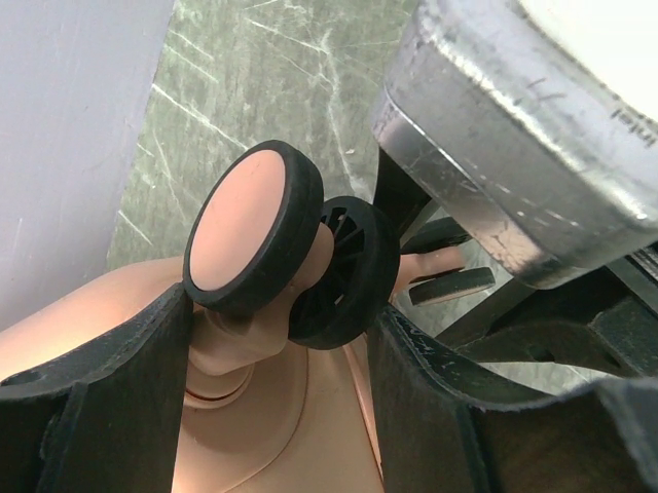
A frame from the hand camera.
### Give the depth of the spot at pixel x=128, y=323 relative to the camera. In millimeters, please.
Roughly 107 mm.

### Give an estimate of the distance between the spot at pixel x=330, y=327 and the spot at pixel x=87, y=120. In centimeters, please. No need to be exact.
Looks like 43 cm.

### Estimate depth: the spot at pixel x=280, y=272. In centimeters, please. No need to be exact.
12 cm, roughly.

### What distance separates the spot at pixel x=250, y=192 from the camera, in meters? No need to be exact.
0.14 m from the camera.

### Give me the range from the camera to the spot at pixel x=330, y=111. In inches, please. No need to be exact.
Estimated at 16 in.

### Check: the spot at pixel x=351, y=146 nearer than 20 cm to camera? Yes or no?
No.

